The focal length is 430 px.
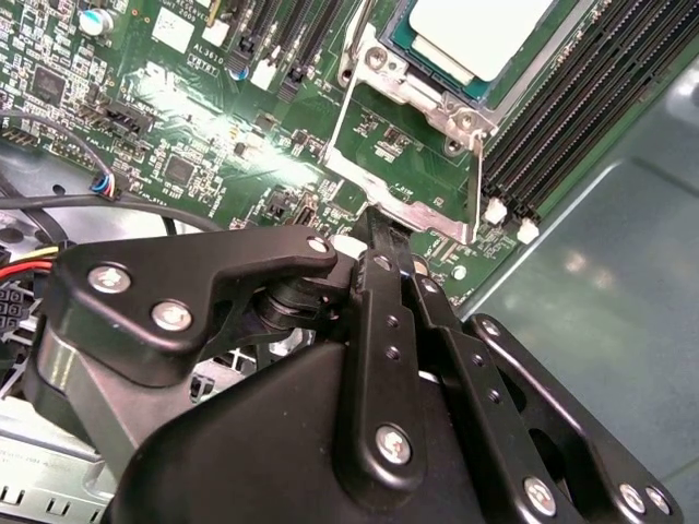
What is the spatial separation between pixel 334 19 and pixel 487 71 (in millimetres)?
63

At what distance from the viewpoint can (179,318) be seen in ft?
0.226

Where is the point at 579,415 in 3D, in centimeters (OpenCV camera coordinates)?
(5.3, 3.6, 9.8)

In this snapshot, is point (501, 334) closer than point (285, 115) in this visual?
Yes

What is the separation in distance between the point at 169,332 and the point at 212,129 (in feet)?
0.464

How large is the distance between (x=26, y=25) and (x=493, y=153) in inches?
7.65

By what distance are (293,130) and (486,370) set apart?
5.33 inches

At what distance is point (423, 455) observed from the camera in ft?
0.210

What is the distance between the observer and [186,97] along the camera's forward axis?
7.04 inches

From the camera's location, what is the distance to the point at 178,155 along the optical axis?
0.629 feet

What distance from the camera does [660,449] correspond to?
0.423 ft

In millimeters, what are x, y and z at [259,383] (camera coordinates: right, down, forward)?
(-14, 20, 70)

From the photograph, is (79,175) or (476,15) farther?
(79,175)

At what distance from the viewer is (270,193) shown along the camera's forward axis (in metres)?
0.203

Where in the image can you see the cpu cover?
(399, 206)

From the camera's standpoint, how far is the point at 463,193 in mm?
207

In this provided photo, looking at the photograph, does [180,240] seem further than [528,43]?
No

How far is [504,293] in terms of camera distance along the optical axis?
223mm
